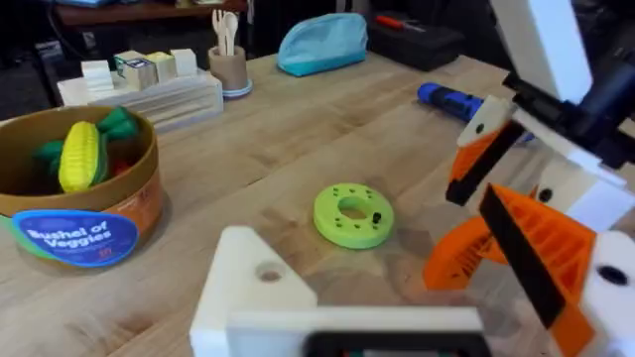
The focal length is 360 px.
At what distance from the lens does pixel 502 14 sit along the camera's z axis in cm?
23.1

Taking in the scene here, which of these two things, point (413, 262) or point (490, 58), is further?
point (490, 58)

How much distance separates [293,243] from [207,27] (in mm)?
2866

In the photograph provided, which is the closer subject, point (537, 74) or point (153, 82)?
point (537, 74)

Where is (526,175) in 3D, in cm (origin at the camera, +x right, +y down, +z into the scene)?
(30.4, -1.0, 52.0)

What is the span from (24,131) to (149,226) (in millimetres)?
140

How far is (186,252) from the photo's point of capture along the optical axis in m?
0.349

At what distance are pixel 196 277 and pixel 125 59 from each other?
1.106ft

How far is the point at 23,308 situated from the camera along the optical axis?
0.947 ft

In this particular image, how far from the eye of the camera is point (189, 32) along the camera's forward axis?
2648 millimetres

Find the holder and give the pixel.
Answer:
(252, 288)

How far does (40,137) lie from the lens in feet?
1.113

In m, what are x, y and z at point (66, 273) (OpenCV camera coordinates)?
(-0.218, 0.080, 0.318)

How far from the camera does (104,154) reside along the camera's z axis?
300 mm

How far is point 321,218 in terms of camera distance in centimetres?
38.0

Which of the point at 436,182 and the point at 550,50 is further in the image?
the point at 436,182

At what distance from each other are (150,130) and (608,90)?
34.8 cm

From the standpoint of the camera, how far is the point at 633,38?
213 millimetres

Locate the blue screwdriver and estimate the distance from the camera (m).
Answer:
(451,99), 0.621 m
